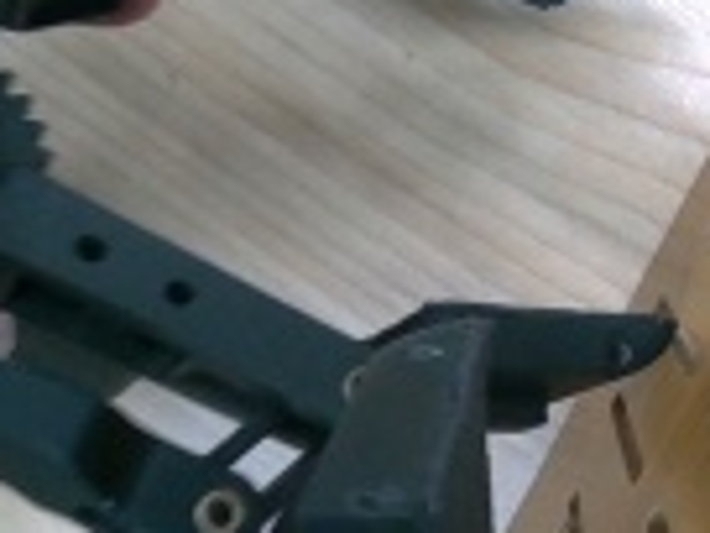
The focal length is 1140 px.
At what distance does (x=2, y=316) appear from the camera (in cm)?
14.1

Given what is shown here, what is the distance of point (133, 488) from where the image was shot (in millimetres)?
124

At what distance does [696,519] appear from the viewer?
107 millimetres

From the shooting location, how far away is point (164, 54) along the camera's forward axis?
0.791ft

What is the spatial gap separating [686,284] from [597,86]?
5.4 centimetres

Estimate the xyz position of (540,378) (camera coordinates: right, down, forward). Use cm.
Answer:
(2.4, 1.5, 14.6)

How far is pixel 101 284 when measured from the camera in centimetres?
12.9

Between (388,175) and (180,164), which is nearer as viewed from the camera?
(388,175)

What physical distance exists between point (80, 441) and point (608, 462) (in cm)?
7.1

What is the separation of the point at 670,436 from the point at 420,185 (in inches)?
3.75

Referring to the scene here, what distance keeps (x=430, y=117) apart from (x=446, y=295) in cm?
3.3

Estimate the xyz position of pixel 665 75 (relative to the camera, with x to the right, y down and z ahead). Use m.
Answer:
(0.054, -0.033, 0.193)

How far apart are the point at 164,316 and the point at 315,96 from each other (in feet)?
0.339

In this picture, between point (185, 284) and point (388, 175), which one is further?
point (388, 175)

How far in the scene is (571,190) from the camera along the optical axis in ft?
0.660

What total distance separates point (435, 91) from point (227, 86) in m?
0.044

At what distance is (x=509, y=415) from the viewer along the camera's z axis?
0.495ft

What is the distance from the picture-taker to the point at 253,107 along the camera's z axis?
232 millimetres

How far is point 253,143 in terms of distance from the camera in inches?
9.13

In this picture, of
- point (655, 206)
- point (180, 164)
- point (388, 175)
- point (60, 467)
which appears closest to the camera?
point (60, 467)

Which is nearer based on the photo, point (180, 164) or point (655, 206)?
point (655, 206)

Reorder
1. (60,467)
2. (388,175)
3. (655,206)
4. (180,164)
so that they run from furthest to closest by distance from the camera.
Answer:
(180,164) > (388,175) > (655,206) > (60,467)

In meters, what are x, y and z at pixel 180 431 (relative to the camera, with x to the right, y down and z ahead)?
(-0.034, 0.034, 0.241)
